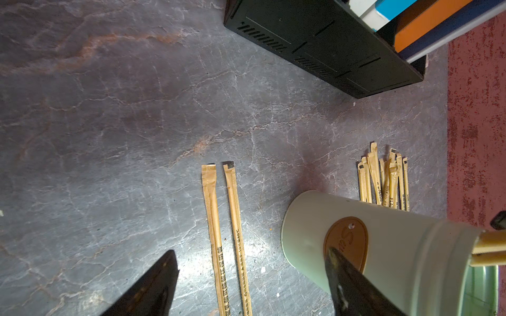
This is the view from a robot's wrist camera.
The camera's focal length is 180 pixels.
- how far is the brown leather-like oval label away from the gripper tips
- Looks like 11.2 centimetres.
